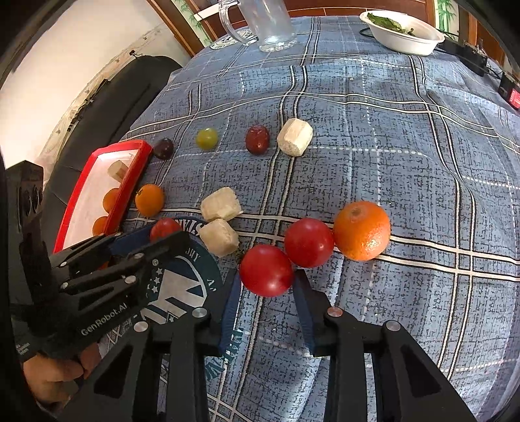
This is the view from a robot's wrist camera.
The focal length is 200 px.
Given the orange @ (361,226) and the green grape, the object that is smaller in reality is the green grape.
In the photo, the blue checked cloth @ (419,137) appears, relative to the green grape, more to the right.
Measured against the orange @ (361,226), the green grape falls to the left in the image.
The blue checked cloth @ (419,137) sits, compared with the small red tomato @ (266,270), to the right in the photo.
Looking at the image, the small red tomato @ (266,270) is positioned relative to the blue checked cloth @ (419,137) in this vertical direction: down.
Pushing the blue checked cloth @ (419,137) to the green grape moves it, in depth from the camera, farther
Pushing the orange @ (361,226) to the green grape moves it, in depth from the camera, farther
